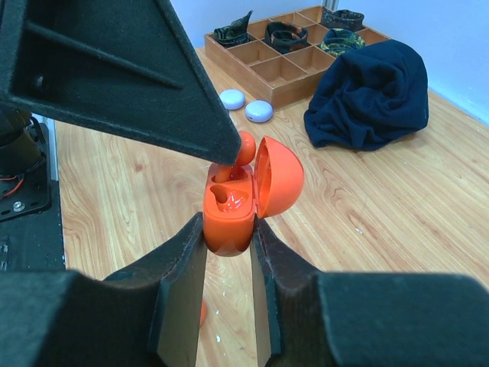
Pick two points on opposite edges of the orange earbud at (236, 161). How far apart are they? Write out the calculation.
True span ≈ 2.3 cm
Edge pixels: (224, 181), (252, 136)
Apparent span = √((252 - 224)² + (181 - 136)²) = 53 px
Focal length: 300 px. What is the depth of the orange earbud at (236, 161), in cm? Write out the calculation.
Depth = focal length · true span / apparent span = 300 · 2.3 / 53 = 13.0 cm
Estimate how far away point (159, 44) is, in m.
0.10
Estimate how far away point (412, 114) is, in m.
0.45
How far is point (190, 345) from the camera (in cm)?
9.6
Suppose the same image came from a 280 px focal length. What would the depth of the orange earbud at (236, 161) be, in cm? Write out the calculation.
Depth = focal length · true span / apparent span = 280 · 2.3 / 53 = 12.2 cm
